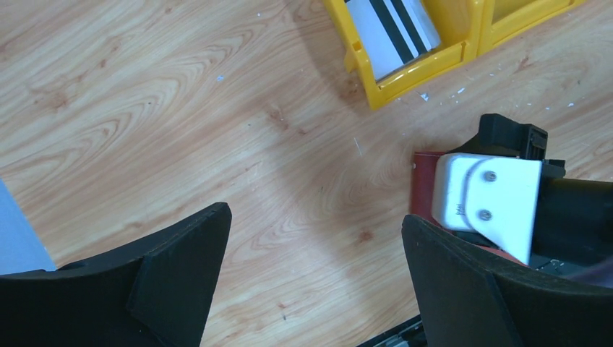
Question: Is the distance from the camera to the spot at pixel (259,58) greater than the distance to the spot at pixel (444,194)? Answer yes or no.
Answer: yes

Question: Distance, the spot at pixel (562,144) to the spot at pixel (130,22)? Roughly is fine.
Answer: about 51 cm

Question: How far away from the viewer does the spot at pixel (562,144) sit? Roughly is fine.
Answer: about 35 cm

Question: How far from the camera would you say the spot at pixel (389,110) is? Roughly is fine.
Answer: about 35 cm

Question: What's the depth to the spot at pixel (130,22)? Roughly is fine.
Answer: about 35 cm

